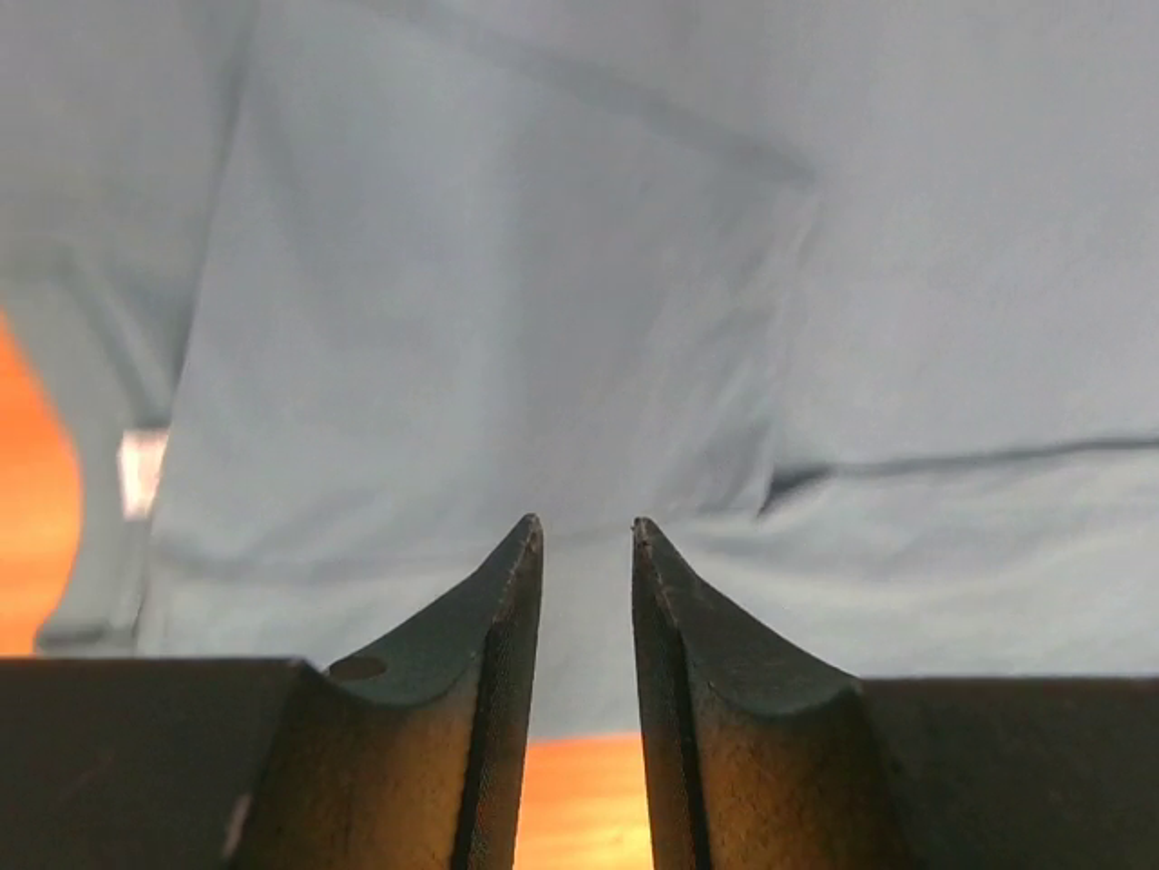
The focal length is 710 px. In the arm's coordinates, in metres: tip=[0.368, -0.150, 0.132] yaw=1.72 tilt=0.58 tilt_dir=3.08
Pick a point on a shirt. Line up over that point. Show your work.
Shirt: pixel (544, 272)
Where the gripper would land: (547, 405)
Error right in the image ≈ 0.000 m
Error up in the image ≈ 0.048 m
Image right, in the arm's axes = (cos(yaw), sin(yaw)) = (cos(1.72), sin(1.72)) = (-0.149, 0.989)
Image up, in the arm's axes = (-sin(yaw), cos(yaw)) = (-0.989, -0.149)
Move = error right × image right + error up × image up = 0.000 × (-0.149, 0.989) + 0.048 × (-0.989, -0.149) = (-0.047, -0.007) m
Goal = tip + move = (0.368, -0.150) + (-0.047, -0.007) = (0.321, -0.157) m
Distance to move = √((-0.047)² + (-0.007)²) = 0.048 m
Already lined up (within 0.02 m)? 0.048 ≥ 0.02, so no
